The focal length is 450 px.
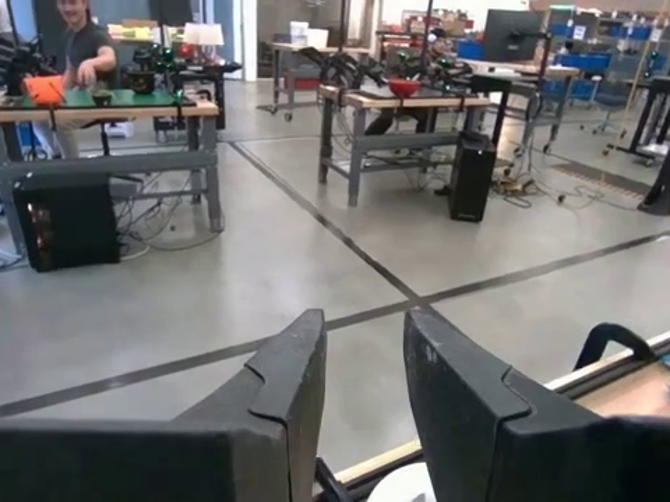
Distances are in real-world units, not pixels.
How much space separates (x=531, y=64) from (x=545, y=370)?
11.906 feet

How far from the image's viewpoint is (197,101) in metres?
2.896

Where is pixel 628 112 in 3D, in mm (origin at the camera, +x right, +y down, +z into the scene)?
(3870, -1830, 5967)

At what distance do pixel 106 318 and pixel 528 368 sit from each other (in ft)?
6.707

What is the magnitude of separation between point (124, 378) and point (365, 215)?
2281mm

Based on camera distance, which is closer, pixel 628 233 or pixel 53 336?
pixel 53 336

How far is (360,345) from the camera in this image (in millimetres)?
2171

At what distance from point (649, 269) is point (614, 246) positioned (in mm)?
365

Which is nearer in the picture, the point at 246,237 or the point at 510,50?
the point at 246,237

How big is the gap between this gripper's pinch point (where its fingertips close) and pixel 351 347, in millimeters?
2082

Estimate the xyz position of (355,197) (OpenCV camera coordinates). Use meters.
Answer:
(0.168, -0.449, 3.793)

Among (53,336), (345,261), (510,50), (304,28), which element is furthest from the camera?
(304,28)

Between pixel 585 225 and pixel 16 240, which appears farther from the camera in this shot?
pixel 585 225

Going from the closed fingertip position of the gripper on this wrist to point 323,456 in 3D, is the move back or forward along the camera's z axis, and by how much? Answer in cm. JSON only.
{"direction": "forward", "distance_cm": 146.8}

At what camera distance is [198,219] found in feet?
11.010

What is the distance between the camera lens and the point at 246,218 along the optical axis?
345.1 cm

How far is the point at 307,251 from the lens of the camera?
3.018 m

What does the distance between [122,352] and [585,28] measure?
610.7 centimetres

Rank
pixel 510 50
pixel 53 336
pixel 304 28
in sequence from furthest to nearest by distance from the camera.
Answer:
1. pixel 304 28
2. pixel 510 50
3. pixel 53 336

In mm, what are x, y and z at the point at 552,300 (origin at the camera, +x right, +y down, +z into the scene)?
(1270, 290, 2651)

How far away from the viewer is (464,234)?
11.258 ft

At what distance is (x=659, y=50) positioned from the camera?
5309mm

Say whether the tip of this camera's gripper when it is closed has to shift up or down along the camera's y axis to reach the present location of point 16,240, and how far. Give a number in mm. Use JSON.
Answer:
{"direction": "up", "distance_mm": 82}

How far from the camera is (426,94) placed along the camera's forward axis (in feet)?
11.909

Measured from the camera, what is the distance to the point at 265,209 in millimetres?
3617

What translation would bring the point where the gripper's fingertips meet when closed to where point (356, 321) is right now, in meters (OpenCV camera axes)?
(0.103, 0.344, 2.229)

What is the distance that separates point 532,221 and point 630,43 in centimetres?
334.9
